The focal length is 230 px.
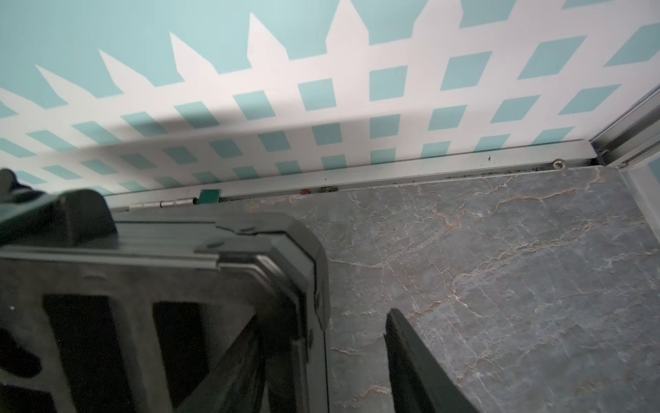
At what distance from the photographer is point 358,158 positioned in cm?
28.7

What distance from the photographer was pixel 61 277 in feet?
0.267

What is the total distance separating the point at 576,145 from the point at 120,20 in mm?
426

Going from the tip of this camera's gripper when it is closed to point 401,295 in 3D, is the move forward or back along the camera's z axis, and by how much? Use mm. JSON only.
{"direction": "forward", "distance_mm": 118}

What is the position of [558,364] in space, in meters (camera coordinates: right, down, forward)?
(0.178, 0.117, 0.176)

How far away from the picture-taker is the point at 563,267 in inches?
7.79

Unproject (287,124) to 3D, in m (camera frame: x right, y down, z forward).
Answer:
(-0.038, -0.073, 0.240)

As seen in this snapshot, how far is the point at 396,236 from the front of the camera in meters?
0.233

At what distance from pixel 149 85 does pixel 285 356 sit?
233 millimetres

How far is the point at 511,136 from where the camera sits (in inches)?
9.94

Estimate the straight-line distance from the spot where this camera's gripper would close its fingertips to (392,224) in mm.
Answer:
162

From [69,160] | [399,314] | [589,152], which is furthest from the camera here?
[69,160]

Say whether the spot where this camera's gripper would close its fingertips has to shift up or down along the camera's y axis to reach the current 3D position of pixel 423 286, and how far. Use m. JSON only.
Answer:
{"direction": "down", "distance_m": 0.023}

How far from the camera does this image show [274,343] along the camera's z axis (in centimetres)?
7.2

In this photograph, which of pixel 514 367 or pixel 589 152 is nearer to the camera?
pixel 514 367

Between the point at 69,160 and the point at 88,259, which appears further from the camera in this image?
the point at 69,160

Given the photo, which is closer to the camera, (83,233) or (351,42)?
(83,233)

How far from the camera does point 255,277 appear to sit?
6.7cm

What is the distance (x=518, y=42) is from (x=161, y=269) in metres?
0.251

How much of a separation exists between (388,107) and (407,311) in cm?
17.6

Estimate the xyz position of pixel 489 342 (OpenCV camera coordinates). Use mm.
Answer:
(135, 109, 188)

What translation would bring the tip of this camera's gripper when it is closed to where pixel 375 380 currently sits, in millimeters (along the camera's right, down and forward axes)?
(42, 89, 97)

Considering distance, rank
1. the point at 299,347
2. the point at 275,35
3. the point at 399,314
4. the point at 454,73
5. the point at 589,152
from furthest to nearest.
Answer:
the point at 589,152
the point at 454,73
the point at 275,35
the point at 399,314
the point at 299,347

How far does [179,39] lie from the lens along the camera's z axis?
16.6cm

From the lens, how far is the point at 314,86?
20.1cm

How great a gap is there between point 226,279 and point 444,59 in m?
0.207

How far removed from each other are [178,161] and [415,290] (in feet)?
1.004
